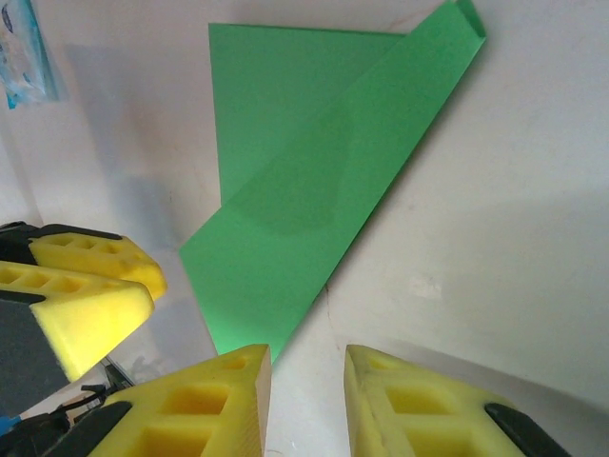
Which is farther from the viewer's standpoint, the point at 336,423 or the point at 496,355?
the point at 336,423

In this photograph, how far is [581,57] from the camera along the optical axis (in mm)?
63

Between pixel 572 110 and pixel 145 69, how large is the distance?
0.181 metres

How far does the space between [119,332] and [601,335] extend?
0.155m

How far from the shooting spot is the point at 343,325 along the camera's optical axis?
0.427ft

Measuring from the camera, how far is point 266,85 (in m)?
0.122

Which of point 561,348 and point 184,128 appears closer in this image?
point 561,348

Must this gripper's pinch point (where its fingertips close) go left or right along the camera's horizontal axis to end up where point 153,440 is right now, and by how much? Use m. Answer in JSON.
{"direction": "left", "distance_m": 0.025}

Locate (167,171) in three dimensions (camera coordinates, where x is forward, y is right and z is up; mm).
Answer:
(199, -72, 30)

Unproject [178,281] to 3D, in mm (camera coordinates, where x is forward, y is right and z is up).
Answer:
(236, -78, -33)

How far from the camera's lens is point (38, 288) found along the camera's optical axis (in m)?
0.140

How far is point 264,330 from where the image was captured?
157 mm

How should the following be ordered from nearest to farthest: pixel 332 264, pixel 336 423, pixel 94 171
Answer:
pixel 332 264 → pixel 336 423 → pixel 94 171

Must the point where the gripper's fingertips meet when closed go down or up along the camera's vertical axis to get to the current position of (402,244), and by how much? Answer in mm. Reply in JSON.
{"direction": "up", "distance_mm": 29}

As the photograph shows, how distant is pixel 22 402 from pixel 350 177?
0.151 m

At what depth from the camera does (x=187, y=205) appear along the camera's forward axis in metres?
0.192

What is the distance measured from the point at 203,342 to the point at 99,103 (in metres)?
0.171

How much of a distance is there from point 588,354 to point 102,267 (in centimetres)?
17.8

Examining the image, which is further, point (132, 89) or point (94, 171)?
point (94, 171)

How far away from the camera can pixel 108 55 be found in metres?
0.211

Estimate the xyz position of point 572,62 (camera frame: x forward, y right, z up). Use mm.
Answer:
(64, 47, 29)

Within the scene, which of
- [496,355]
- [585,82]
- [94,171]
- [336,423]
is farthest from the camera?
[94,171]

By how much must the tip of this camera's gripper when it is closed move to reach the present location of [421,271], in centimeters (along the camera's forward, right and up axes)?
(0.6, 3.0, 2.2)

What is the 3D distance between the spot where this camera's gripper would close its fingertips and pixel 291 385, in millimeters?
84

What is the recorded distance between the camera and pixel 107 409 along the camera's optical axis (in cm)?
6.2

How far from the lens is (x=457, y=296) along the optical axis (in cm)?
9.4

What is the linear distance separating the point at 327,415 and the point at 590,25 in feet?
0.494
